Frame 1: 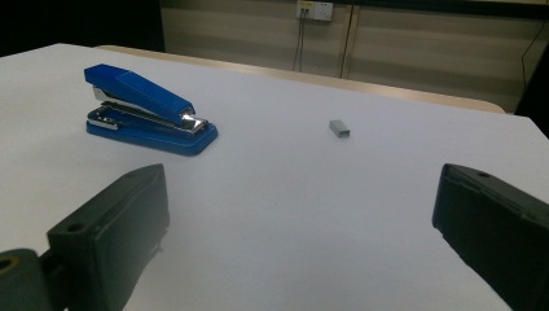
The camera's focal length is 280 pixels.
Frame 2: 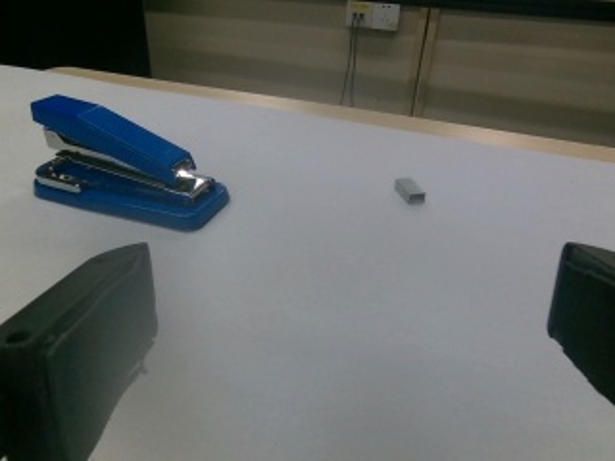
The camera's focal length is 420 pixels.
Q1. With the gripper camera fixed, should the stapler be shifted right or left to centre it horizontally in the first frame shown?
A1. right

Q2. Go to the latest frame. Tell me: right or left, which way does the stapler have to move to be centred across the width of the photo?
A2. right

